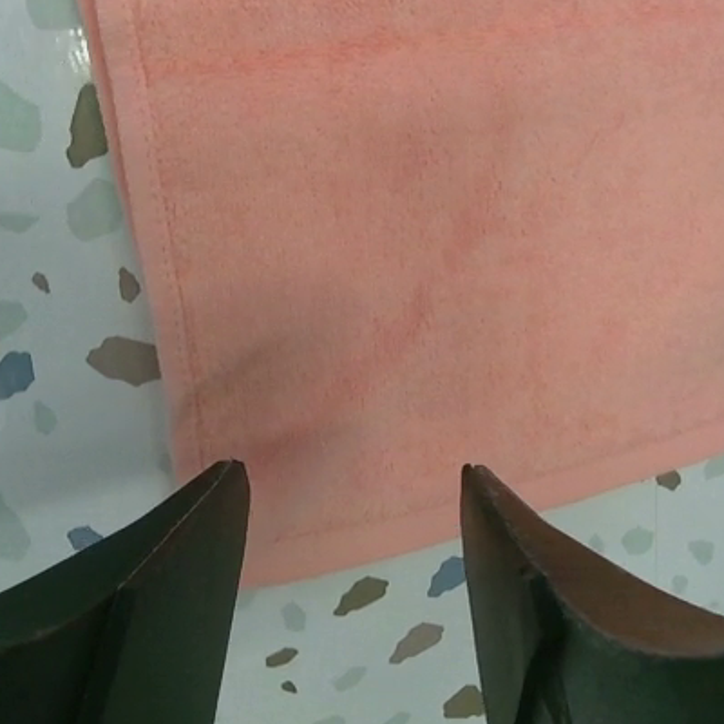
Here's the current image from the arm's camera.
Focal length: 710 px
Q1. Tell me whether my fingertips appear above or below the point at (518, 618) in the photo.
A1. above

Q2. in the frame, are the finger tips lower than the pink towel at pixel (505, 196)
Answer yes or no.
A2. yes

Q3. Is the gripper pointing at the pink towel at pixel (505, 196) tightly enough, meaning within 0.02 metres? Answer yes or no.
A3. no

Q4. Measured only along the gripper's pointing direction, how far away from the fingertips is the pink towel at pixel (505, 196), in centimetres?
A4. 9.4 centimetres

